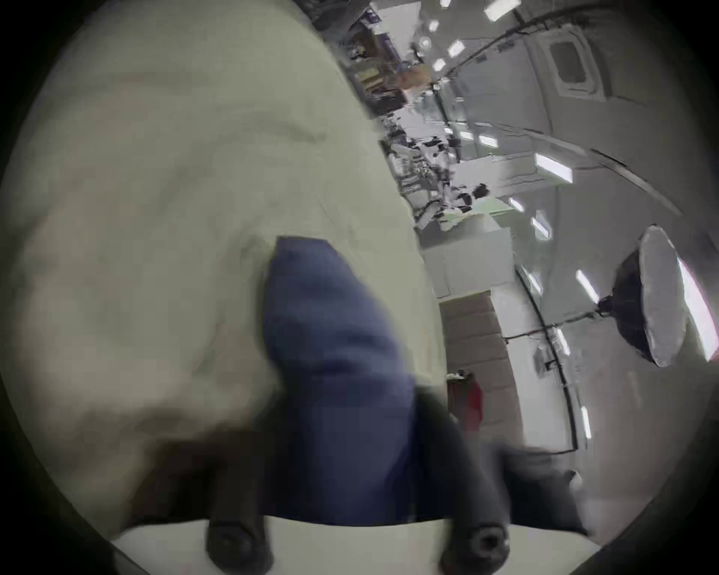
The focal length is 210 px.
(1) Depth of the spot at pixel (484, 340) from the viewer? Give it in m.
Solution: 1.01 m
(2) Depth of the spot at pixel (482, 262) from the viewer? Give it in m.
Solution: 3.04 m
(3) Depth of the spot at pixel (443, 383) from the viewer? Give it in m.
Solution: 0.75 m
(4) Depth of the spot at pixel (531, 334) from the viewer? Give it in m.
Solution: 1.32 m
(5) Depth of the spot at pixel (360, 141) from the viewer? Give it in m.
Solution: 0.41 m
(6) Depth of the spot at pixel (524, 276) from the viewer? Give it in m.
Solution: 6.77 m
